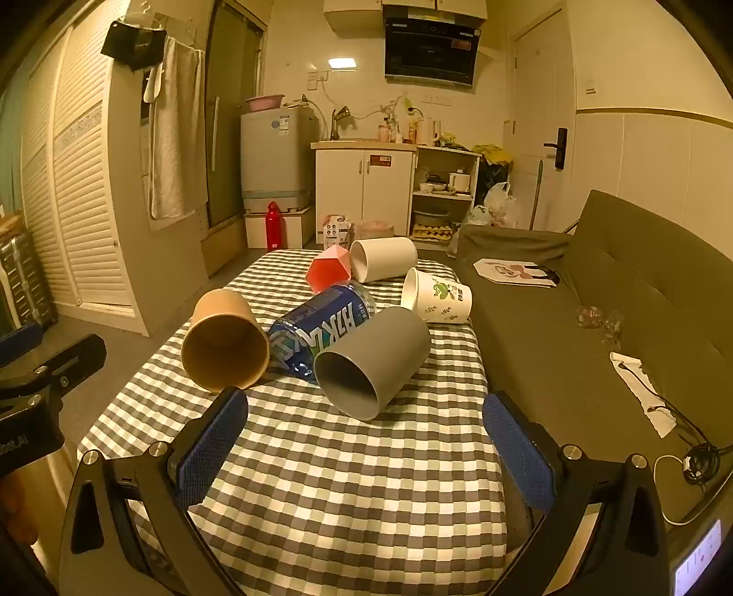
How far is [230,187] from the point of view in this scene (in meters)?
1.770

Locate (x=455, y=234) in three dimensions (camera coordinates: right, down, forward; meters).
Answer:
(0.682, -0.561, 2.052)

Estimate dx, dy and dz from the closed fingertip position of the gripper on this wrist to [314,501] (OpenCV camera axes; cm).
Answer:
(-3.9, 10.4, 4.0)

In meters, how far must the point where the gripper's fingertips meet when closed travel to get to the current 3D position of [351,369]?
0.151

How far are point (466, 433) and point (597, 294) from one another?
0.966 metres

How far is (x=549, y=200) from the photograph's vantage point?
136.2cm

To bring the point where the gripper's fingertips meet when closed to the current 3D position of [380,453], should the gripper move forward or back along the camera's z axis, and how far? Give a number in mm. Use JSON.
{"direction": "forward", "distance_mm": 80}

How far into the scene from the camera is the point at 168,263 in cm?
120.2

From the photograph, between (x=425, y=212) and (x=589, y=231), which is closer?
(x=589, y=231)

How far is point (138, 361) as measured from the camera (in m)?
0.929

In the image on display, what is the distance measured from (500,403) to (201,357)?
0.939 ft

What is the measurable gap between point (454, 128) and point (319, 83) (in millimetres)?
1219

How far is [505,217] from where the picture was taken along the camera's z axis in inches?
72.54

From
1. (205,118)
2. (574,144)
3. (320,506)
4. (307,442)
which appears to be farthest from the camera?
(205,118)

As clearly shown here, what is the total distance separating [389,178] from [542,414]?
6.008ft

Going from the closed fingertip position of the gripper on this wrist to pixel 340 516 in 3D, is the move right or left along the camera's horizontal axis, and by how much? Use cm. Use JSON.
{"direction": "left", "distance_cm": 2.0}

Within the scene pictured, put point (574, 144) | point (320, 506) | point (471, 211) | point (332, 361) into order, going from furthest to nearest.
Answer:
1. point (471, 211)
2. point (574, 144)
3. point (332, 361)
4. point (320, 506)

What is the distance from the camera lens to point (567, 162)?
111.9 cm

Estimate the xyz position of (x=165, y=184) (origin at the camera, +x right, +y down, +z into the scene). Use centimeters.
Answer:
(-97.1, -59.5, 101.1)

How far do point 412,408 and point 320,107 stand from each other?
2515 millimetres

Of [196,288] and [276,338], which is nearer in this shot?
[276,338]

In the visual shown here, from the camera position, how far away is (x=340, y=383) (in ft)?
0.858

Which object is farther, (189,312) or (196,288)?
(196,288)

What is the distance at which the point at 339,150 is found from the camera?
70.82 inches

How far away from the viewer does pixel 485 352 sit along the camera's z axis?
75.7 cm

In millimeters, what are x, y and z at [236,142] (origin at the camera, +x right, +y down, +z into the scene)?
(-973, -1241, 1691)

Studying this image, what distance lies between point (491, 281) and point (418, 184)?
1.368m
